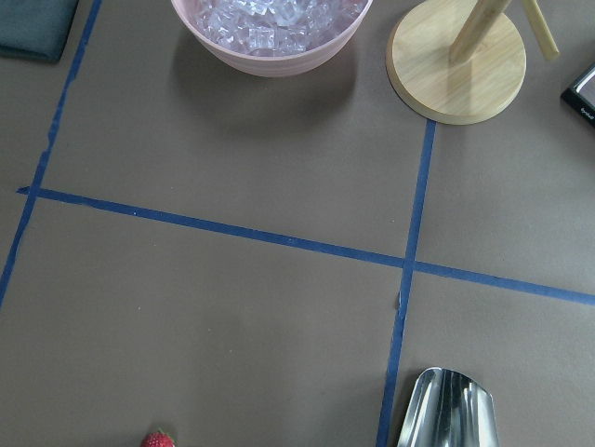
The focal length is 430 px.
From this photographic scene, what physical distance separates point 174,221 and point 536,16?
36.8 cm

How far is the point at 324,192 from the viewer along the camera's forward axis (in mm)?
448

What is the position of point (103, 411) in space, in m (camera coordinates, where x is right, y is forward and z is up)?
(-0.186, 0.410, -0.180)

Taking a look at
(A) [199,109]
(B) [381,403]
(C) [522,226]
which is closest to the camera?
(B) [381,403]

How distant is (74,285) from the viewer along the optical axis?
1.421ft

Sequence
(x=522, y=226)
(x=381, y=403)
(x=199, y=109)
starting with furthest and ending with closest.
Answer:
(x=199, y=109) → (x=522, y=226) → (x=381, y=403)

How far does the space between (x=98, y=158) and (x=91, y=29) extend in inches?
6.14

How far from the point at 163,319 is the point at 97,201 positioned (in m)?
0.143

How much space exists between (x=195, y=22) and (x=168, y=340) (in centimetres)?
31.0

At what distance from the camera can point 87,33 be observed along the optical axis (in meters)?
0.487

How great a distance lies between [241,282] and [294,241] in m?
0.067

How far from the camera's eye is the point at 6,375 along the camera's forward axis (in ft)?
1.369

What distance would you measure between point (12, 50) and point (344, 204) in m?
0.405

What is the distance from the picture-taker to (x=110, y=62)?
0.480 m

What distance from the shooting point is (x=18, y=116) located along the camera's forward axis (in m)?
0.469

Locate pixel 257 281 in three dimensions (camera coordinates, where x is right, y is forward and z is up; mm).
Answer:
(-42, 432, -60)

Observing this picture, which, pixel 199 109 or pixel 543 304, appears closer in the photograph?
pixel 543 304

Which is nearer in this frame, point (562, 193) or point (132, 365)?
point (132, 365)

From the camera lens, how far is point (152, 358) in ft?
1.374

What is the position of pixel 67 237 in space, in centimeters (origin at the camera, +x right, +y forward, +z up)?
(-23.8, 44.3, -1.5)

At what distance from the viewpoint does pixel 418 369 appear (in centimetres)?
41.4

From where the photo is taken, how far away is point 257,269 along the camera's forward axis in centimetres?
43.4

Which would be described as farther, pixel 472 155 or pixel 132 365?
pixel 472 155
